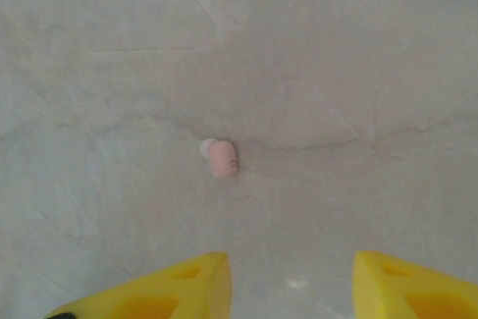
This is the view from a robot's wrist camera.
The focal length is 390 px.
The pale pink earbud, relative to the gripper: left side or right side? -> left
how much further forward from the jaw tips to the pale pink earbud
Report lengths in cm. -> 11.9
